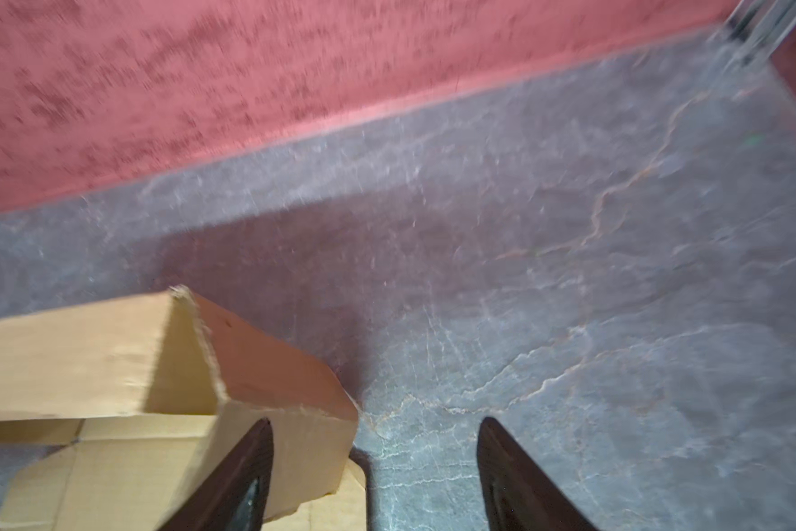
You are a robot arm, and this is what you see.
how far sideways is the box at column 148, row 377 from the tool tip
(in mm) Best guess: 92 mm to the left.
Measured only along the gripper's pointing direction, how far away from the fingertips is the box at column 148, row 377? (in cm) About 3 cm along the axis.
